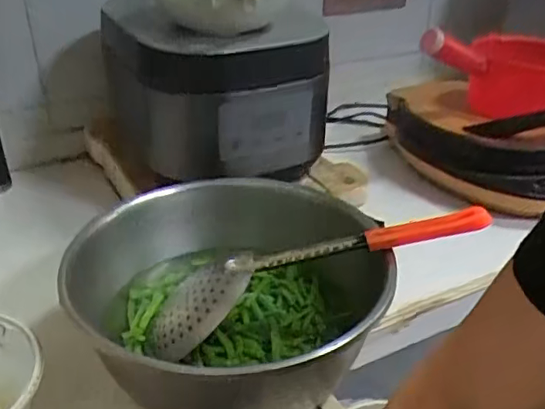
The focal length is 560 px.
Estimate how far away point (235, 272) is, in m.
0.489
